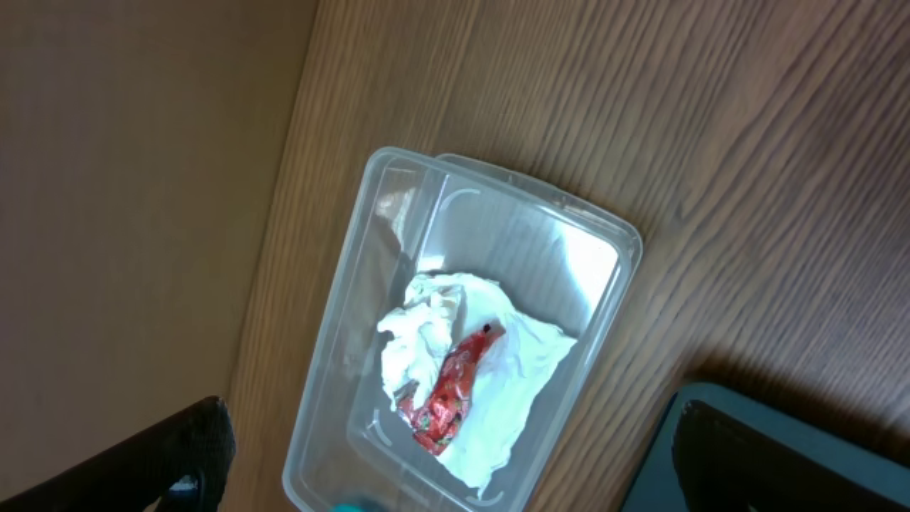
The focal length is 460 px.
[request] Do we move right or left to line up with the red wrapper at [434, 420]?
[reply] left
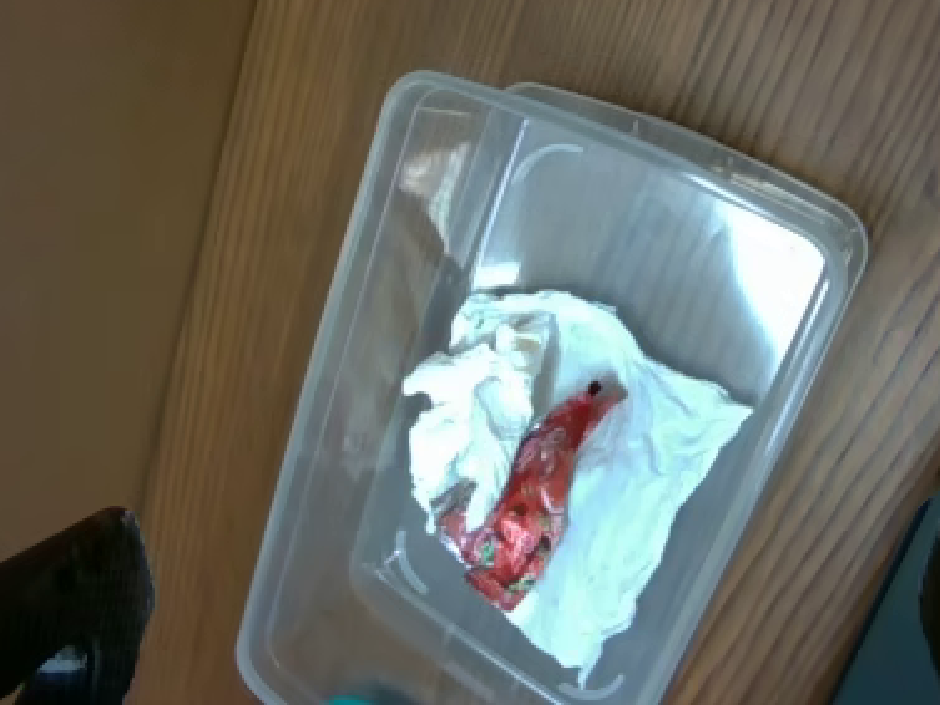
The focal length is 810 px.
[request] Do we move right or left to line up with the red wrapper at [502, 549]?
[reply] left
